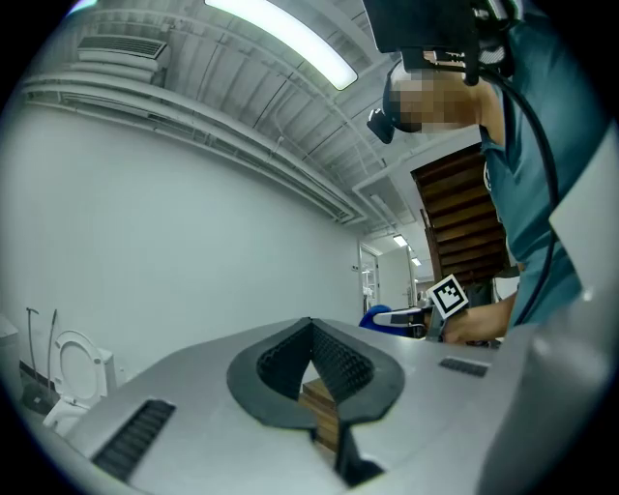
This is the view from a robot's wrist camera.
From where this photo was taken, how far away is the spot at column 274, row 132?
About 1.39 meters.
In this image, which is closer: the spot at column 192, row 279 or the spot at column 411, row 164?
The spot at column 192, row 279.
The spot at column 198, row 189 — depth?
About 1.13 meters.
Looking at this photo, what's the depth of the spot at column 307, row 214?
About 2.04 meters.
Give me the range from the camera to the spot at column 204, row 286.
About 1.02 meters.
